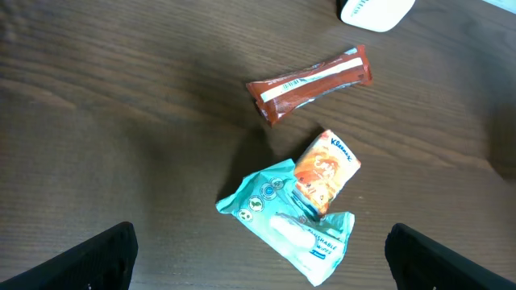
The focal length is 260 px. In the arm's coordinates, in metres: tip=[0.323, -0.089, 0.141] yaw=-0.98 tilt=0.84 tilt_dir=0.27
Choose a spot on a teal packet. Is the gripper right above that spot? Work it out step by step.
Teal packet: pixel (309, 240)
Going straight down, the gripper lands at: (202, 234)
Gap right in the image ~ 0.078 m
Gap up in the image ~ -0.003 m
Image right, in the arm's axes = (cos(yaw), sin(yaw)) = (cos(-0.98), sin(-0.98)) = (0.557, -0.830)
Image up, in the arm's axes = (-sin(yaw), cos(yaw)) = (0.830, 0.557)
Move = gap right * image right + gap up * image up = 0.078 * (0.557, -0.830) + (-0.003) * (0.830, 0.557) = (0.041, -0.066) m
Target = tip + move = (0.323, -0.089) + (0.041, -0.066) = (0.364, -0.155) m
Distance to move = sqrt(0.041**2 + (-0.066)**2) = 0.078 m
Lined up (within 0.02 m)? 0.078 >= 0.02, so no
